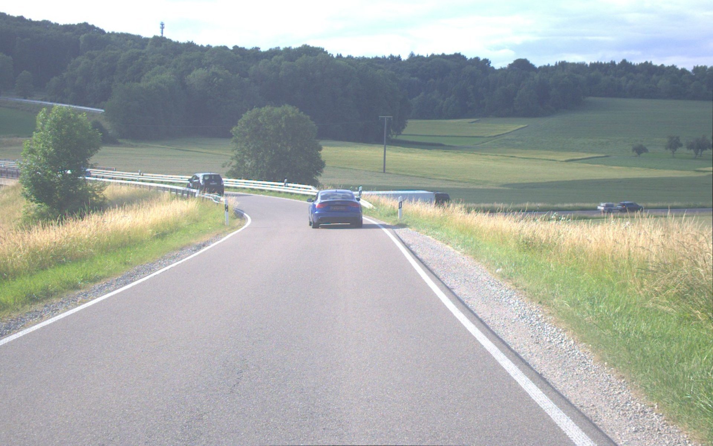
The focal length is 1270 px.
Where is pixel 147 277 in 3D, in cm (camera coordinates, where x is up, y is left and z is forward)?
(-110, 384, 2366)

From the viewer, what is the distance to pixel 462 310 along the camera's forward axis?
16735 mm

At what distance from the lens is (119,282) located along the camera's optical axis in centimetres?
2164

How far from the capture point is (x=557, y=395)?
9937 millimetres

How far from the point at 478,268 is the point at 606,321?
11096 millimetres

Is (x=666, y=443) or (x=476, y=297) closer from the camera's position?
(x=666, y=443)

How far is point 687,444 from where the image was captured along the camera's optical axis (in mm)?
8084

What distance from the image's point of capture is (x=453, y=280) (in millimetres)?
22854

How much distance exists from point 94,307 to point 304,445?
9.97m

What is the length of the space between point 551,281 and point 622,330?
6.93m

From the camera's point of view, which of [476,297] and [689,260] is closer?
[689,260]

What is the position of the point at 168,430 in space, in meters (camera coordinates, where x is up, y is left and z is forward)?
(-1.37, 1.21, 8.30)

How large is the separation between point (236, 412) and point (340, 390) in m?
1.28

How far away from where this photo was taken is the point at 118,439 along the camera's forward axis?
26.1ft

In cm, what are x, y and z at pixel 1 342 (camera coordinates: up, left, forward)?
(-131, 374, 1352)

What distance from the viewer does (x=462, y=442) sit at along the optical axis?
313 inches

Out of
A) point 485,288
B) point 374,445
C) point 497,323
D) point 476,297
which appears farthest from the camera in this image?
point 485,288

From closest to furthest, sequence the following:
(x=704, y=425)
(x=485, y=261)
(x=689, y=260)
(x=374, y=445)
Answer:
1. (x=374, y=445)
2. (x=704, y=425)
3. (x=689, y=260)
4. (x=485, y=261)

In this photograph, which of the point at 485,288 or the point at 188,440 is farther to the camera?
the point at 485,288

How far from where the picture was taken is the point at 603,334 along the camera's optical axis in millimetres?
13845

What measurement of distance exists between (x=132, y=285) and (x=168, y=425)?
12.7m

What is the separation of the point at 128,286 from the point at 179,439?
13.3 meters

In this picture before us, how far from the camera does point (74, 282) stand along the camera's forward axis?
20.4m
